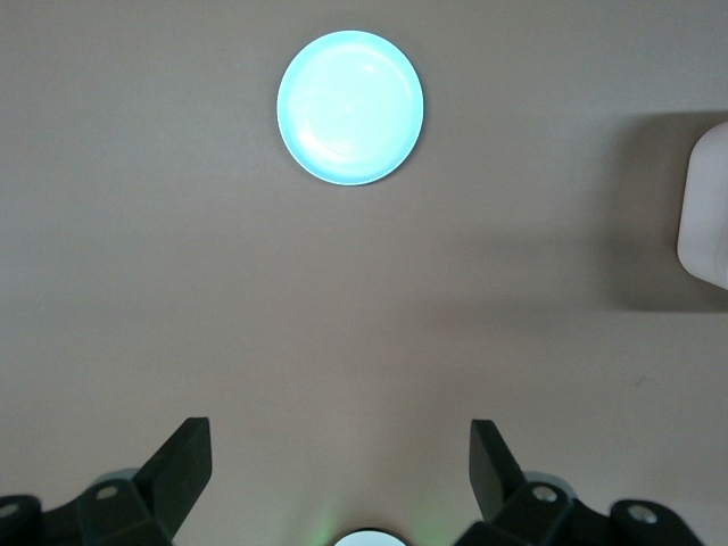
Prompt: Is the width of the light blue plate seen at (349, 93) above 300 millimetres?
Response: No.

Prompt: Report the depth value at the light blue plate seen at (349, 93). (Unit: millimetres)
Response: 558 millimetres from the camera.

